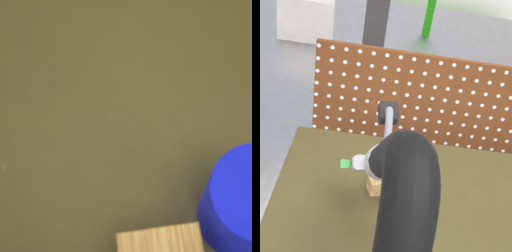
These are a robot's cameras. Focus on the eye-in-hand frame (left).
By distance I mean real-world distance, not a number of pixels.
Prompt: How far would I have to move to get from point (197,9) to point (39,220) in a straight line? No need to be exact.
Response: My estimate is 16 centimeters.

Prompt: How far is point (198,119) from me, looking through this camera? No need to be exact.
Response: Point (198,119) sits about 23 centimeters away.

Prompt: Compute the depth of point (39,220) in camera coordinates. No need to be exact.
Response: Depth: 21 centimeters.

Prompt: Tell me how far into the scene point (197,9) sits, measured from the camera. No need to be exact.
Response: I'd say 27 centimeters.

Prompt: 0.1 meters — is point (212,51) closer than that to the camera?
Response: Nope.

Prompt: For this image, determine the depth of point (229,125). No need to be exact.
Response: That's 23 centimeters.

